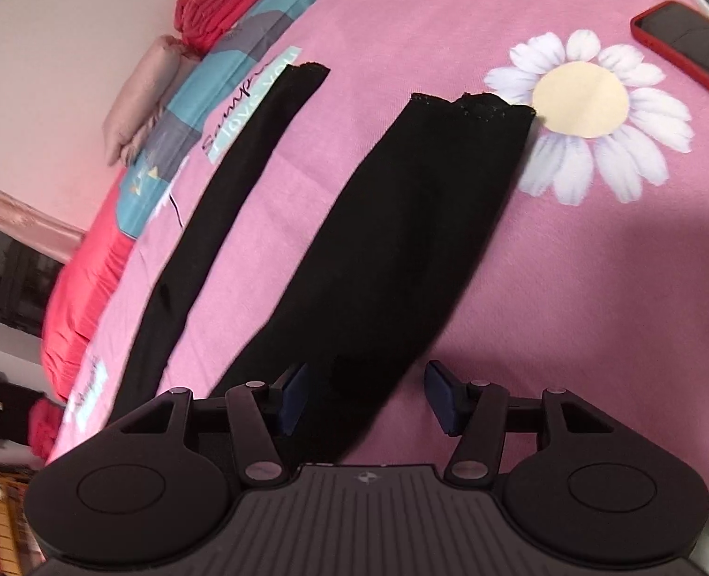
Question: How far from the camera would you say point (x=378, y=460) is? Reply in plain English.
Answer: The depth of point (x=378, y=460) is 15.7 cm.

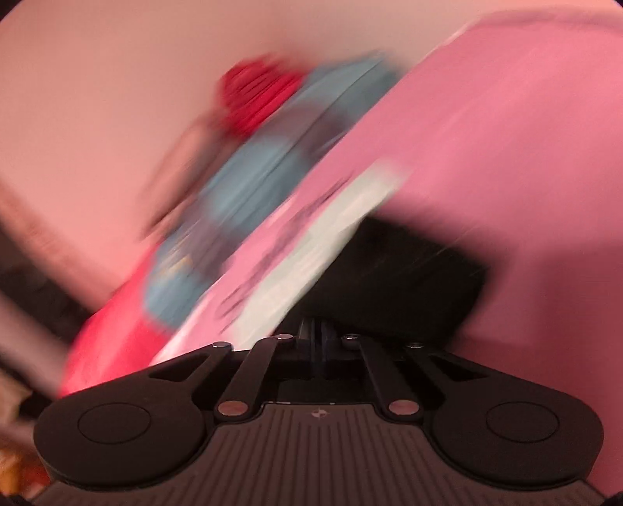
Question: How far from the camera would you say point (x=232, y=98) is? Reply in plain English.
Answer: The depth of point (x=232, y=98) is 99.8 cm.

